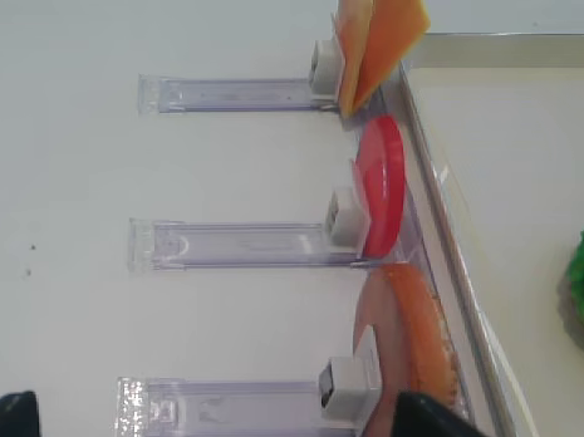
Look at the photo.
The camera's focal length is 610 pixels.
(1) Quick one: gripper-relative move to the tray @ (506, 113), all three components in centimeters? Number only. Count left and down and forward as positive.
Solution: (-22.8, -1.2, 38.0)
